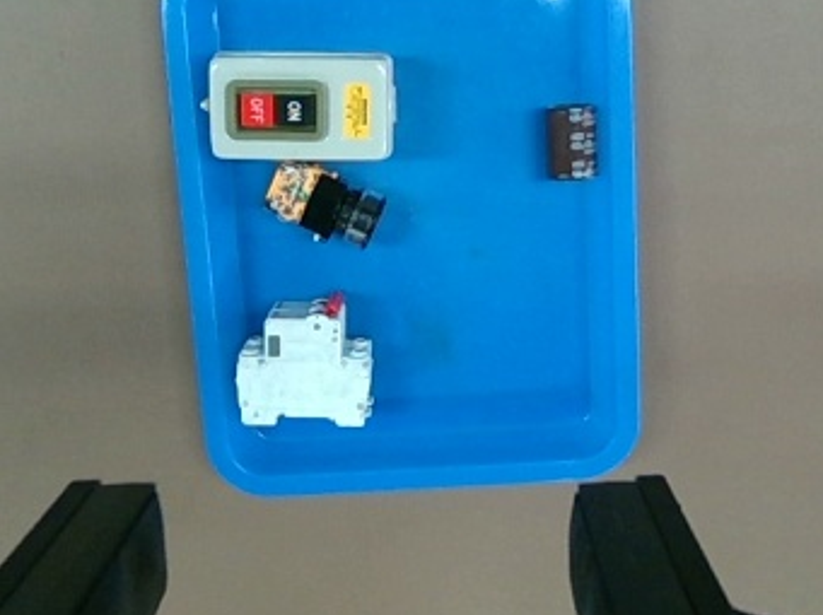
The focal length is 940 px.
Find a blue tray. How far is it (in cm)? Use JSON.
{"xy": [493, 288], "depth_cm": 58.1}
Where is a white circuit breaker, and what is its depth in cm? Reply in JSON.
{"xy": [305, 370], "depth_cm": 55.2}
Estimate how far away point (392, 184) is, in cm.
56.9
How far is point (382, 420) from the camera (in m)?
0.592
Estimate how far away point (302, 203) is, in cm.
54.0
